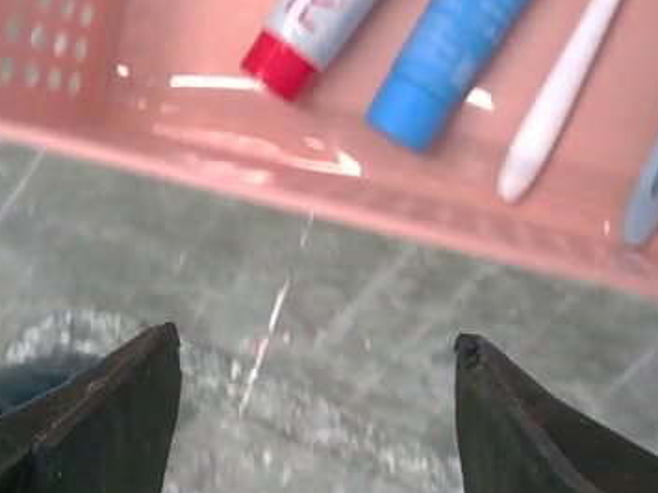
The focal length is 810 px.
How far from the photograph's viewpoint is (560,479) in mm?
79

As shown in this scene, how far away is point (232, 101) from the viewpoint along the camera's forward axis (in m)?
0.35

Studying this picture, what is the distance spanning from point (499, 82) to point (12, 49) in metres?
0.19

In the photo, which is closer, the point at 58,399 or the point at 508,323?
the point at 58,399

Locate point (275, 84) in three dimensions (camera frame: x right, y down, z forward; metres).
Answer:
(-0.021, -0.064, 0.319)

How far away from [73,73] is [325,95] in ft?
0.35

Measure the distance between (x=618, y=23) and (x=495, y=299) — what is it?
0.12 m

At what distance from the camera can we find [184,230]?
1.194 ft

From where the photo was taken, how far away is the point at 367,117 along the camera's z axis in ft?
1.05

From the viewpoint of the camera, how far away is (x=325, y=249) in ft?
1.16

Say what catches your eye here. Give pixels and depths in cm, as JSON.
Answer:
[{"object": "white toothbrush", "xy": [608, 10], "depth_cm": 31.6}]

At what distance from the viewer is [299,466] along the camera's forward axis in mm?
365

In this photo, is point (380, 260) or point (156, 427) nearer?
point (156, 427)

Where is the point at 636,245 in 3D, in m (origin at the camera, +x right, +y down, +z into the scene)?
(0.126, 0.000, 0.325)

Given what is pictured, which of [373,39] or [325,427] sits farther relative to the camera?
[325,427]

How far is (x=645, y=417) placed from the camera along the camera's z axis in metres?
0.34

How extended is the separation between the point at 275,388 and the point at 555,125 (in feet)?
0.55

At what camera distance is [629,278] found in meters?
0.25
